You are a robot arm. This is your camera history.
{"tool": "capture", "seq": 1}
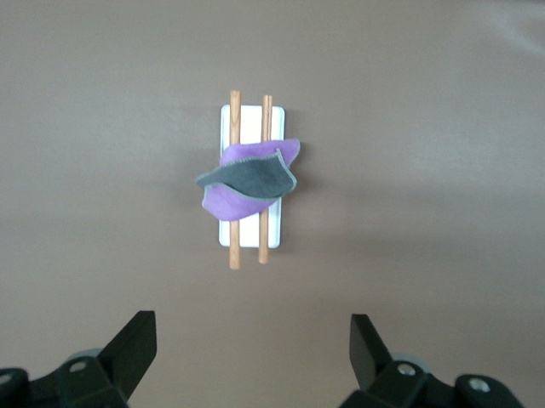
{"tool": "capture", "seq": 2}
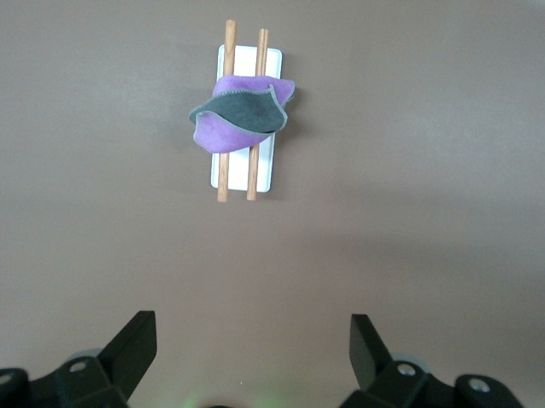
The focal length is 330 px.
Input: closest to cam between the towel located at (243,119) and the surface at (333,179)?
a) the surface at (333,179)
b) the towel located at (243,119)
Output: b
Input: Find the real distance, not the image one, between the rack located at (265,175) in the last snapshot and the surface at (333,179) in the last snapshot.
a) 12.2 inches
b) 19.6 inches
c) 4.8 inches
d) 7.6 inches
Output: c
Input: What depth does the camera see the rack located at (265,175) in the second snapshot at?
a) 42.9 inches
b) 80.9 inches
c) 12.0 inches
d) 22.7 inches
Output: d
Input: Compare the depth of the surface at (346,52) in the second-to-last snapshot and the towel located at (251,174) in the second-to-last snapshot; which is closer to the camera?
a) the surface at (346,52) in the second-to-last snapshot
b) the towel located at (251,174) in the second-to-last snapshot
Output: b
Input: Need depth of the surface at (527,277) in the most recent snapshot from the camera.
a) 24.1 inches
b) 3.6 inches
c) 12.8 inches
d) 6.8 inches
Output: a
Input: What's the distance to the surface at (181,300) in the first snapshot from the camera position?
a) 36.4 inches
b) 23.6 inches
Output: b
